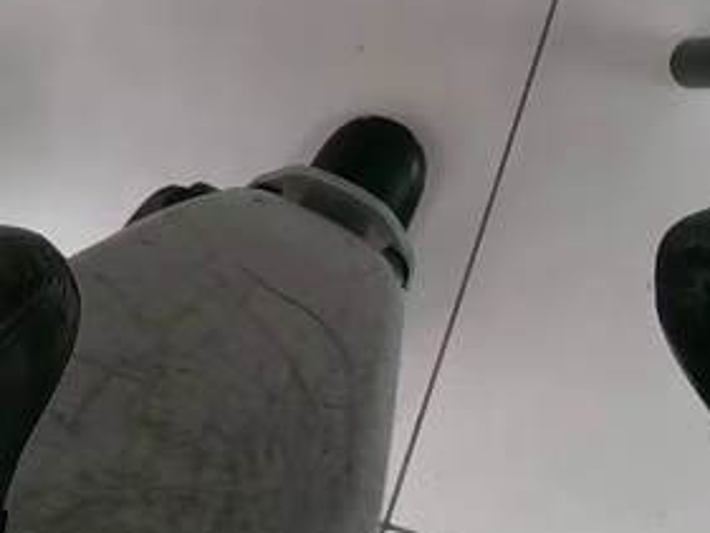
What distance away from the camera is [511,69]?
613 mm

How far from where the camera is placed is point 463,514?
25.89 inches

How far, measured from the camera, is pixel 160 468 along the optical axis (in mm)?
122

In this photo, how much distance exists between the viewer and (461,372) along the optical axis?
25.31 inches

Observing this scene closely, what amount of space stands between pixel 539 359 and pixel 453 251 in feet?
0.282

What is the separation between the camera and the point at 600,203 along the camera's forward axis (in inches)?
24.83

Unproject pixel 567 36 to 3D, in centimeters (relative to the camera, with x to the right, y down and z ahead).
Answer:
(12.7, -13.8, 61.4)

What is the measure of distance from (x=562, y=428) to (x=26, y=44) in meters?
0.402

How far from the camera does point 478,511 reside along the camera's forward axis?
0.658 metres

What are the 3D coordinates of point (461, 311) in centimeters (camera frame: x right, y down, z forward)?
(6.4, 2.7, 63.6)

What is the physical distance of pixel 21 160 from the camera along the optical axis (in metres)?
0.608

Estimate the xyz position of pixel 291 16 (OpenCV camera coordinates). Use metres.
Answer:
(-0.038, -0.149, 0.599)

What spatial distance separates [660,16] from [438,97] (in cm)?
14.1

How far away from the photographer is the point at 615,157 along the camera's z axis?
62.7 cm

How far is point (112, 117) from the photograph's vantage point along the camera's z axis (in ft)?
1.985
